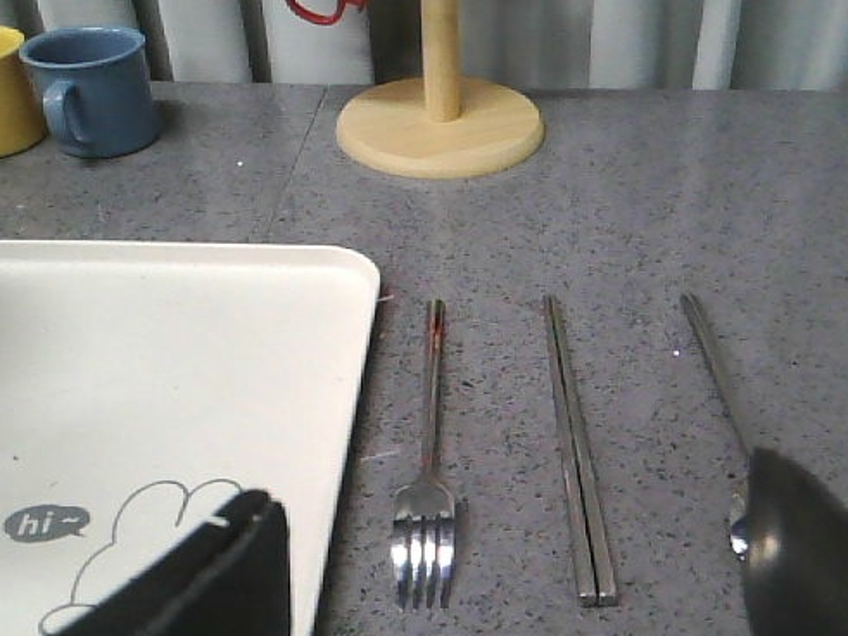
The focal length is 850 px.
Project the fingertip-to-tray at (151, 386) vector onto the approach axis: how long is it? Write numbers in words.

twenty-six centimetres

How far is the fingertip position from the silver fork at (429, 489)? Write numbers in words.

twenty-three centimetres

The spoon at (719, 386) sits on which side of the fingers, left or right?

right

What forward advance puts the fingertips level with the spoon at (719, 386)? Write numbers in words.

twenty-seven centimetres

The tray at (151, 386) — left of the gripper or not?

yep

